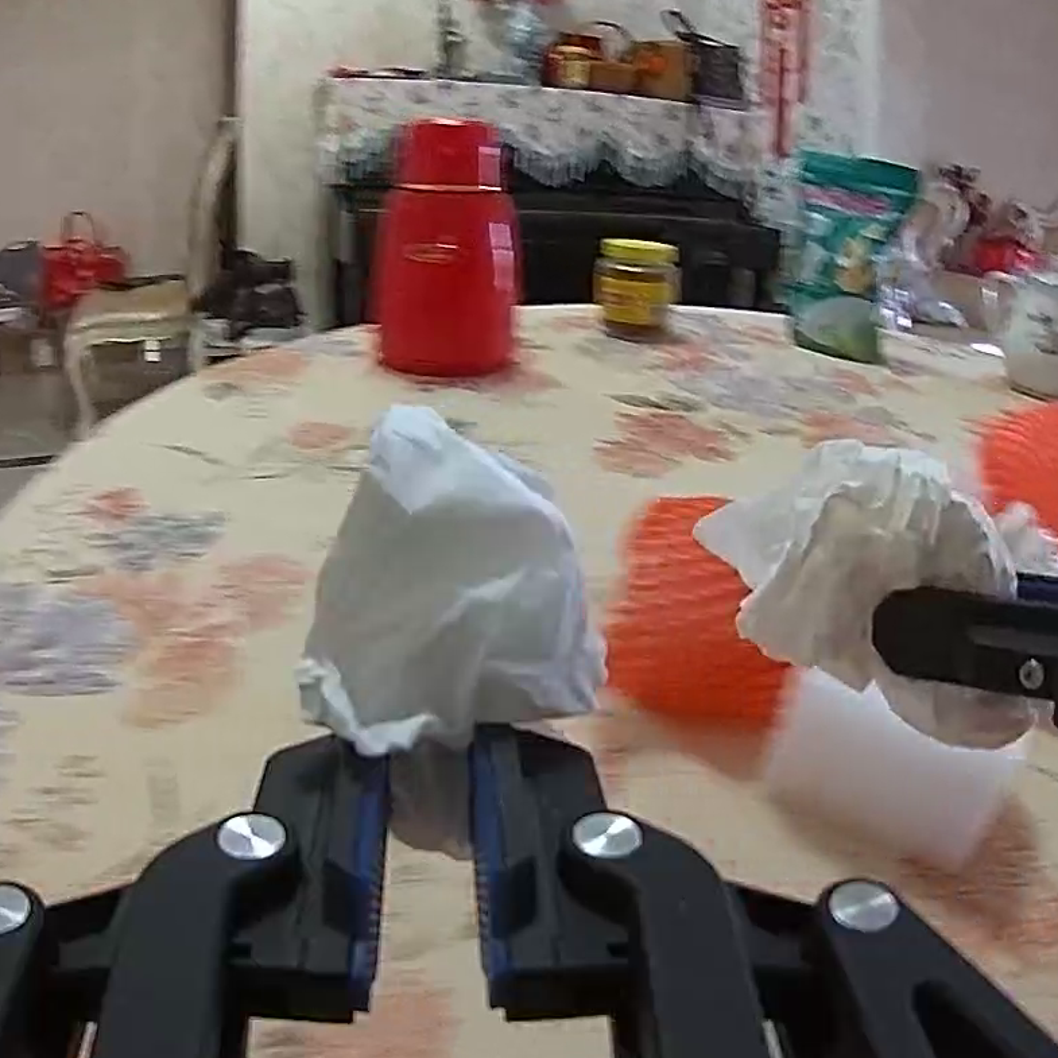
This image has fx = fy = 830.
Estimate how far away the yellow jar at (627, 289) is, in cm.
97.2
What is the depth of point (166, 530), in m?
0.452
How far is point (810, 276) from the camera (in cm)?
91.4
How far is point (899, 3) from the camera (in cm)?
308.6
